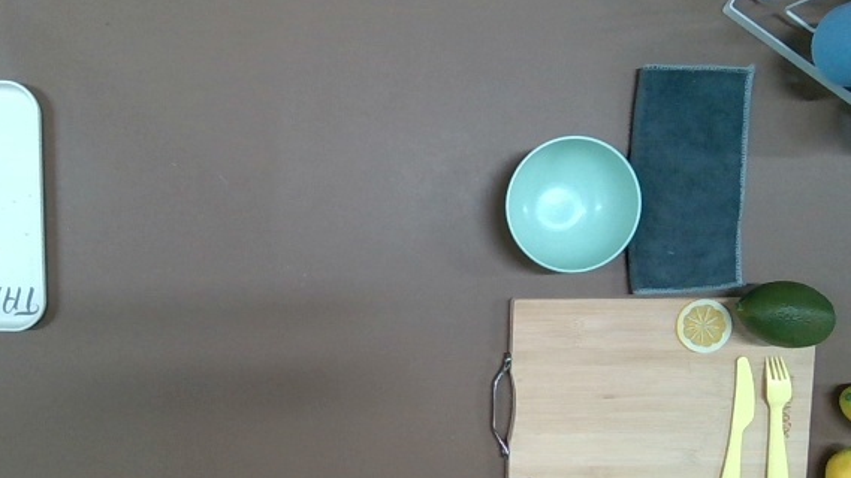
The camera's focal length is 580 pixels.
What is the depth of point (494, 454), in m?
0.64
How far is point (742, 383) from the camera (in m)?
0.62
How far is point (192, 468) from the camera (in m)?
0.64
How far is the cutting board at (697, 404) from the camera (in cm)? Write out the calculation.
Real size ≈ 32.2 cm
Opposite edges: (515, 403), (810, 405)
Size in the image = √((810 − 515)² + (405 − 403)²) = 295 px
Depth = focal length × real size / size in the image = 580 × 32.2 / 295 = 63.3 cm
